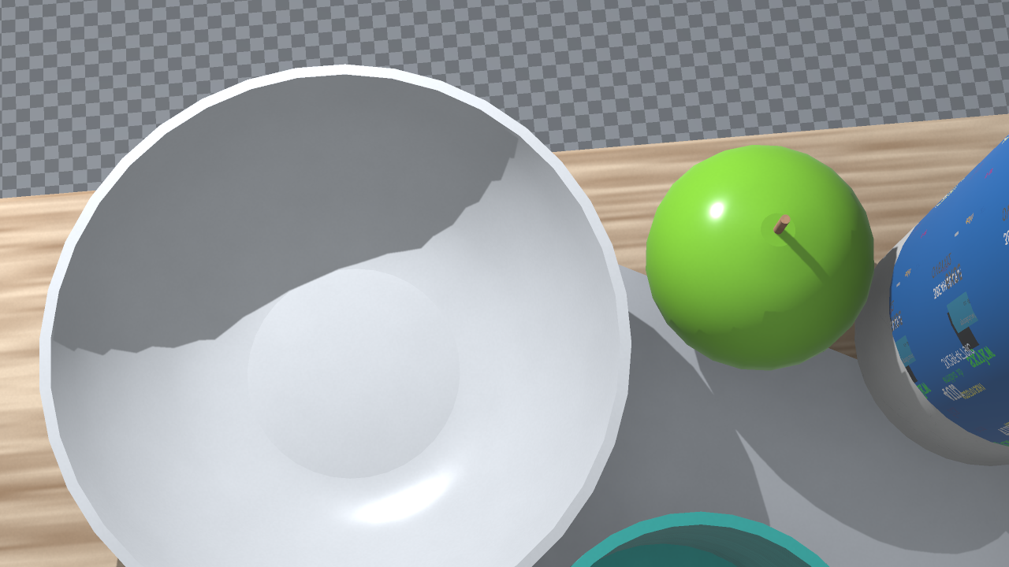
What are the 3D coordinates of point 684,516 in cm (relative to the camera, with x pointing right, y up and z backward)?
(4.2, -5.5, -33.2)

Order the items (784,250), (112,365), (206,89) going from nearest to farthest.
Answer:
(784,250)
(112,365)
(206,89)

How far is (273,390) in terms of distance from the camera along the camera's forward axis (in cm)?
42.1

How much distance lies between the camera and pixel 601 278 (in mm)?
386

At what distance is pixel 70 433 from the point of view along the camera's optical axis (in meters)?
0.376

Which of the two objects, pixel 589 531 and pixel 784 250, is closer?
pixel 784 250

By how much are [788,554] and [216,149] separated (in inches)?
7.66

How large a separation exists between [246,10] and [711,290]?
113.6cm

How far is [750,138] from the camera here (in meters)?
0.446

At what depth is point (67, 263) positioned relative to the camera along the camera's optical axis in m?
0.382

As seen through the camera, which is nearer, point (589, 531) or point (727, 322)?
point (727, 322)

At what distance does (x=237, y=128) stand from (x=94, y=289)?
2.38 inches

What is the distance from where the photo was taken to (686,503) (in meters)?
0.417

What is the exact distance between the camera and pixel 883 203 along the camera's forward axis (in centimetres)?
44.0

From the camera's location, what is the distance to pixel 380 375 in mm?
422

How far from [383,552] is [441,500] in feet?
0.074

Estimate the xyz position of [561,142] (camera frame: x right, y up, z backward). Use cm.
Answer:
(5.6, 14.0, -140.2)

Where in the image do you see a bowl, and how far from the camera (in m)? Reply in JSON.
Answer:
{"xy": [335, 333], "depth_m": 0.425}
